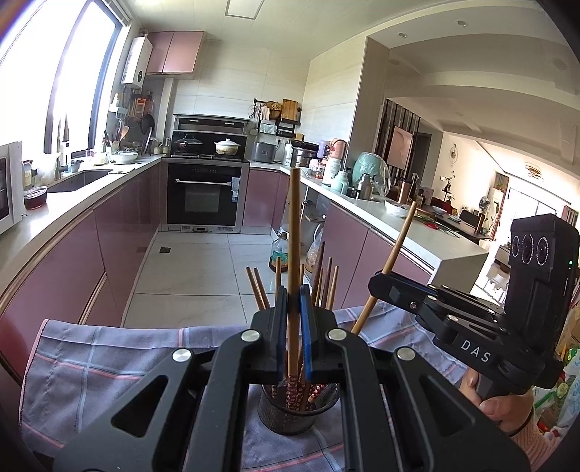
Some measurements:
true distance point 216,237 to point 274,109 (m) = 1.65
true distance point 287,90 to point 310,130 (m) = 0.70
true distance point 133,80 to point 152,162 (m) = 0.98
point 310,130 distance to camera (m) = 2.32
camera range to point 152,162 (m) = 1.52
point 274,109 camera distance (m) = 2.39
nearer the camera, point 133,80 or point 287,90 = point 133,80
